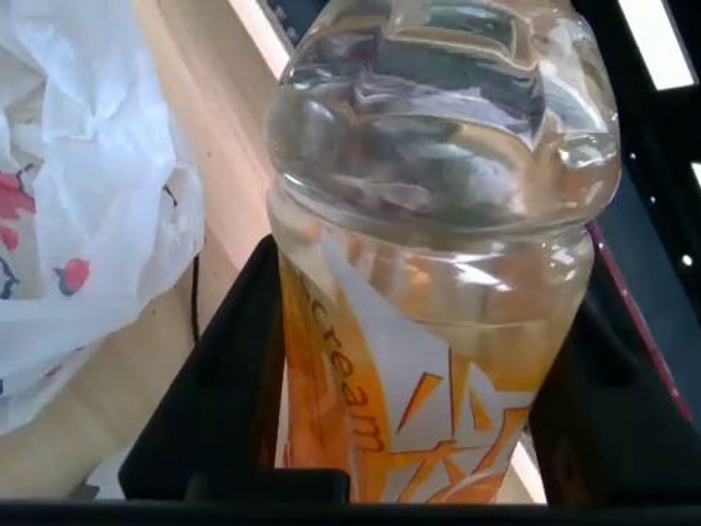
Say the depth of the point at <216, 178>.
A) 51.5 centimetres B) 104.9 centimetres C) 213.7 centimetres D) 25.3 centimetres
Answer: A
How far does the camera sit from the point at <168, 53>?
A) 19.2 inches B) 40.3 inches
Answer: A
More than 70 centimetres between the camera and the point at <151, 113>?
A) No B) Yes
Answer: A
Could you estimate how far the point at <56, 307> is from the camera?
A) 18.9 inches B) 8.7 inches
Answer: B
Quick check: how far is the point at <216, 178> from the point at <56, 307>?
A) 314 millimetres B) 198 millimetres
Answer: A
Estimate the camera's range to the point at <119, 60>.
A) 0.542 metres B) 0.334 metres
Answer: B
